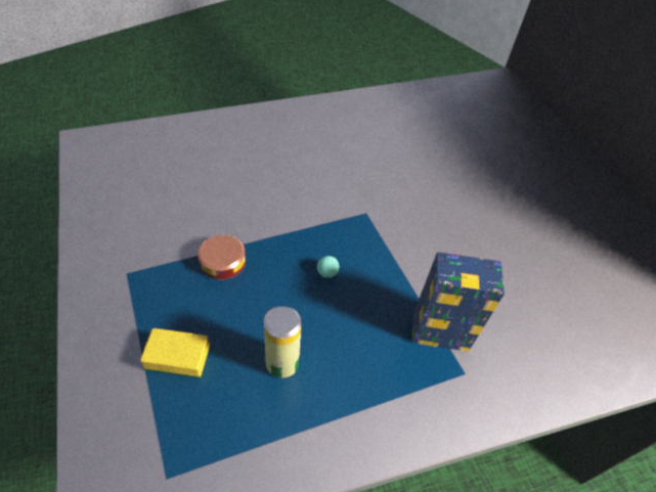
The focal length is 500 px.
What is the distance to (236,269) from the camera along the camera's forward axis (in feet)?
2.921

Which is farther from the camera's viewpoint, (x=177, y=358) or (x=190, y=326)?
(x=190, y=326)

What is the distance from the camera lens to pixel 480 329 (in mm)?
785

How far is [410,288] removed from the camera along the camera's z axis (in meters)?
0.915

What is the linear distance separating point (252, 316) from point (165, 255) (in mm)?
219

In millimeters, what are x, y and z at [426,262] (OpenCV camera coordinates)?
(187, 32, 960)

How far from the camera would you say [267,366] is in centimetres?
77.3

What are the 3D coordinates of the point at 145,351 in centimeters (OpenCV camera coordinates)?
(-28.5, 16.5, 75.4)

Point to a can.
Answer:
(281, 341)

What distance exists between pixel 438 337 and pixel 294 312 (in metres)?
0.260

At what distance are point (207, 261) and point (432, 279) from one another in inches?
15.49

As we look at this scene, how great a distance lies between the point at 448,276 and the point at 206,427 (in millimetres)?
420

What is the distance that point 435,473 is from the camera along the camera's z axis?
1.450m

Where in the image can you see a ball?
(328, 267)

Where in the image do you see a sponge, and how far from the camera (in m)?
(175, 353), 0.756 m

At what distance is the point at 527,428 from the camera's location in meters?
0.760

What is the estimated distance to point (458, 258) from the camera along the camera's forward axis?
2.448 feet

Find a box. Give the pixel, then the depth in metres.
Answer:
(456, 301), 0.738 metres

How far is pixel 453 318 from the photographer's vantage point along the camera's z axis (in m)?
0.772
